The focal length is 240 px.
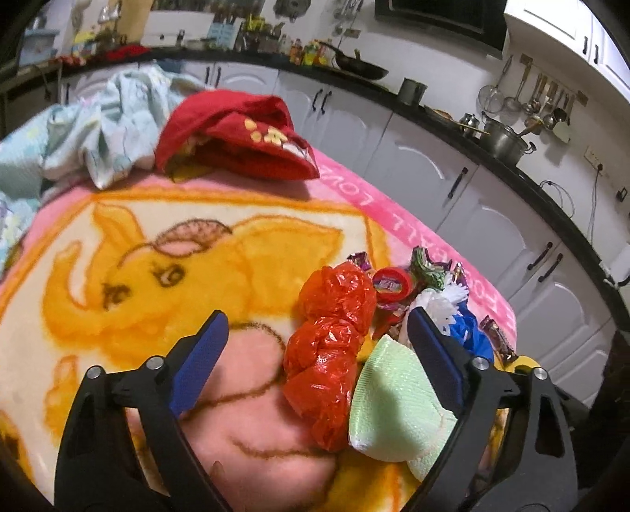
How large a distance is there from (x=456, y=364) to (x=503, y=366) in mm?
268

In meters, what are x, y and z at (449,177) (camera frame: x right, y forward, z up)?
(0.471, 0.727, 0.256)

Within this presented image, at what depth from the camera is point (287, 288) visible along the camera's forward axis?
0.214 m

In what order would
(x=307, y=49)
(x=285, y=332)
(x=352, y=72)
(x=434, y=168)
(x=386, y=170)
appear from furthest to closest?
(x=307, y=49) > (x=352, y=72) > (x=386, y=170) > (x=434, y=168) > (x=285, y=332)

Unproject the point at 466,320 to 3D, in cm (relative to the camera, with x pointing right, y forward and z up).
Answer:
(16.6, 22.1, -7.7)

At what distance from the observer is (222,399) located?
0.128 metres

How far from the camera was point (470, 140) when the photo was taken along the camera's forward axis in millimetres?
619

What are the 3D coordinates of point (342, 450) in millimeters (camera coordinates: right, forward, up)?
(19, 123, -136)

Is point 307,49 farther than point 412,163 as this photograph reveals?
Yes

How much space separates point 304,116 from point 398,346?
4.158ft

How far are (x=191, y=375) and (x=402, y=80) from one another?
1.661 metres

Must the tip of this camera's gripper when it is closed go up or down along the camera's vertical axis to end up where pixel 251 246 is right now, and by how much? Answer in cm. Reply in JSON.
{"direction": "up", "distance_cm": 3.8}

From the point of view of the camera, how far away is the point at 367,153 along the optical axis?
95.3cm

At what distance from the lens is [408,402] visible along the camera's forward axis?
110mm

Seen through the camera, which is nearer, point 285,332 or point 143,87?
point 285,332

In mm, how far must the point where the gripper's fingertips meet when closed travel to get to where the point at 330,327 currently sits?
12

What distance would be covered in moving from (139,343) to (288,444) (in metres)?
0.123

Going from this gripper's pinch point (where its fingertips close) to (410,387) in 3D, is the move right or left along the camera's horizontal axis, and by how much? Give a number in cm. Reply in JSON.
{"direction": "right", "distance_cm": 5.7}

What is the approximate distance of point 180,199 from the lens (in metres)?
0.251

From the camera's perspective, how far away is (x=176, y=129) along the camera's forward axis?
0.239 meters

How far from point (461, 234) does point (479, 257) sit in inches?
4.22

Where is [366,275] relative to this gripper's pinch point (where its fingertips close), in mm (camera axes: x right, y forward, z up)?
(34, 28, 18)

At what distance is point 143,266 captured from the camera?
6.85 inches

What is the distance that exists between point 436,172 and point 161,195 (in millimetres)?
833

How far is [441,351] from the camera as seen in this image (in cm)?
7.7

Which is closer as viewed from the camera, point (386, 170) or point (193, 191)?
point (193, 191)

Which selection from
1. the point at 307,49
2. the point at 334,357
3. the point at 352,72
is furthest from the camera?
the point at 307,49
